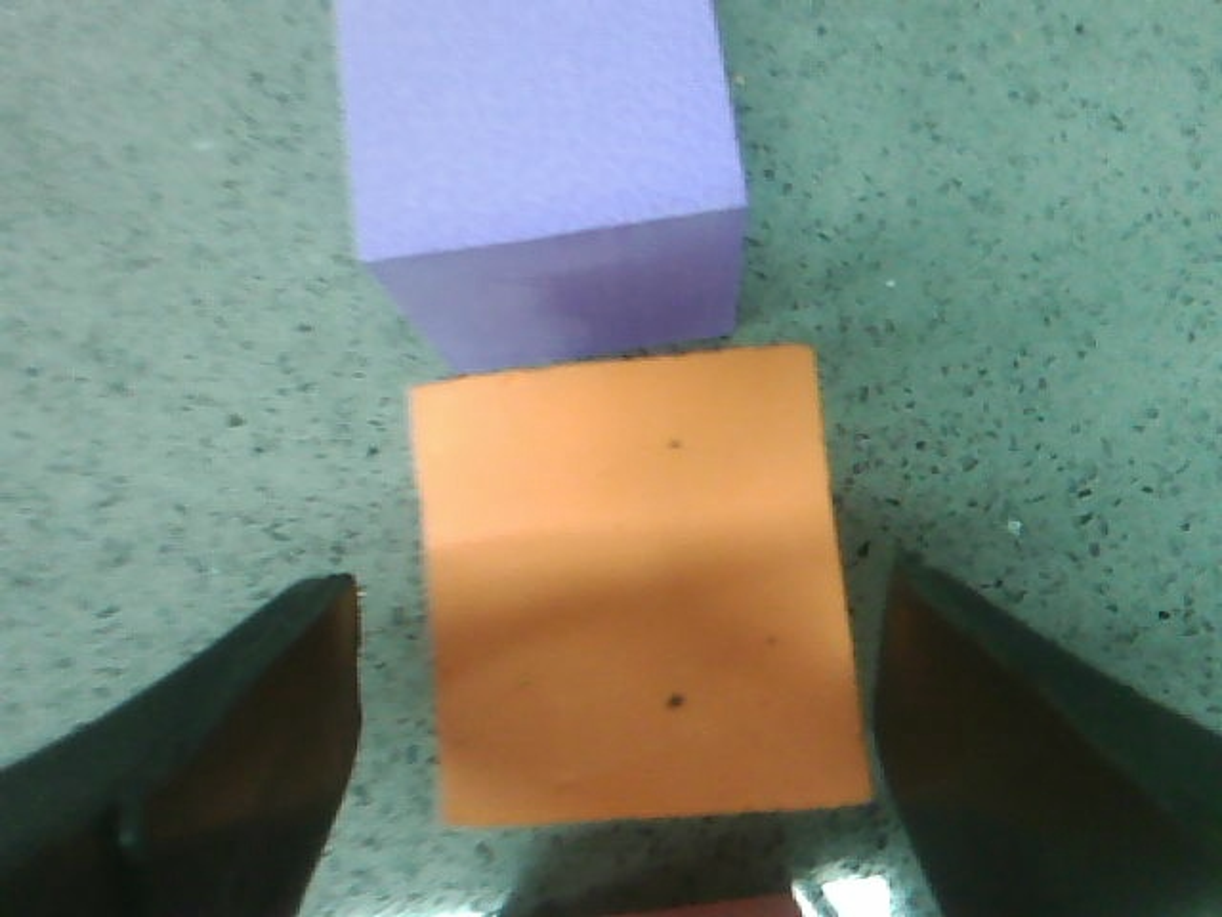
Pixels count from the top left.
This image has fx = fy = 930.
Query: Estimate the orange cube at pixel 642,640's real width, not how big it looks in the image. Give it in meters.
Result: 0.056 m.
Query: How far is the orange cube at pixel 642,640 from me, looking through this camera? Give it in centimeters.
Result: 12.6 cm.
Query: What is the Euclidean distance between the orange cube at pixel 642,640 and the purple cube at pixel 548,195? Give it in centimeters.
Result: 6.7 cm.
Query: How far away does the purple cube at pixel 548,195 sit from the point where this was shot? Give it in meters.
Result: 0.143 m.
